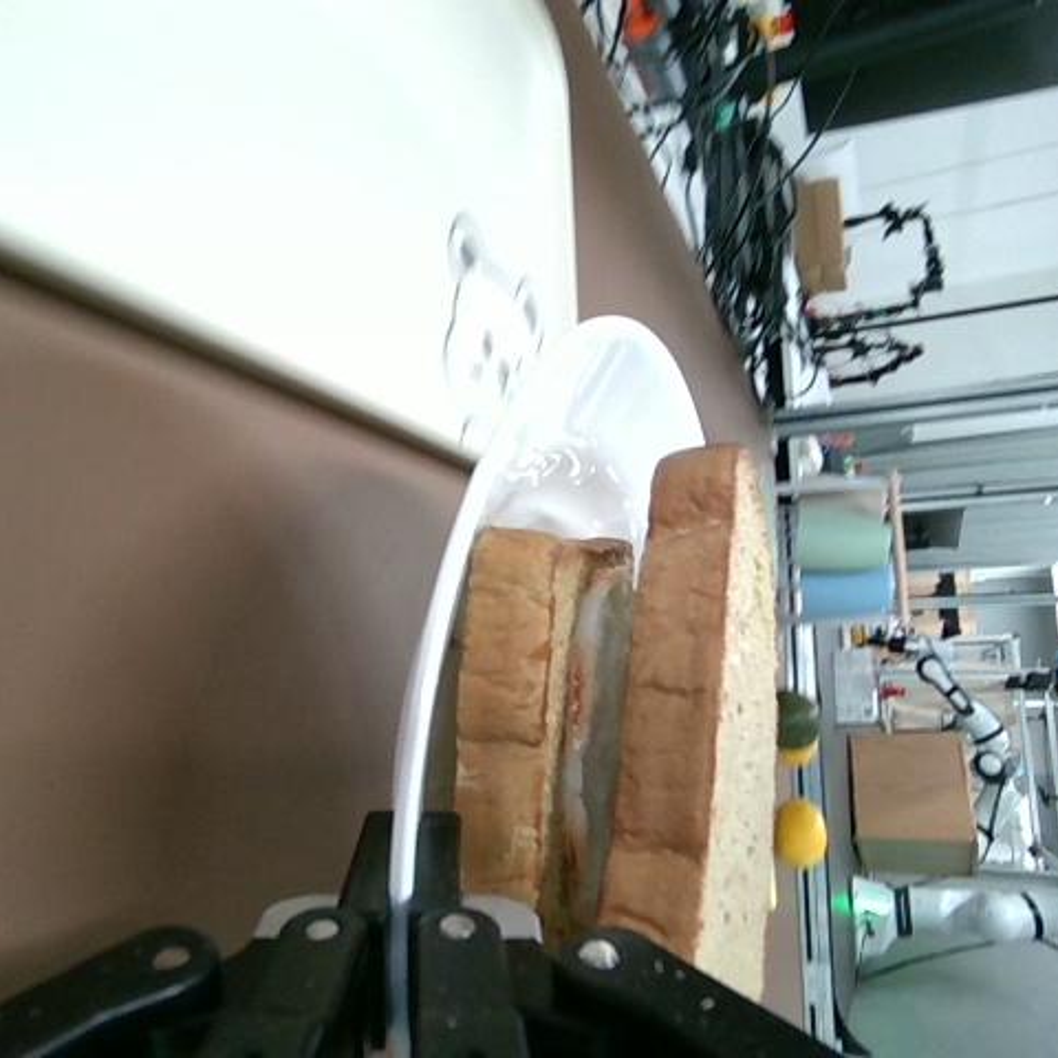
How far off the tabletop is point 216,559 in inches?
0.0 inches
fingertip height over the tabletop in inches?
2.5 inches
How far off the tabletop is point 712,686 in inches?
4.7 inches
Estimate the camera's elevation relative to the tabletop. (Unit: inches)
5.9 inches
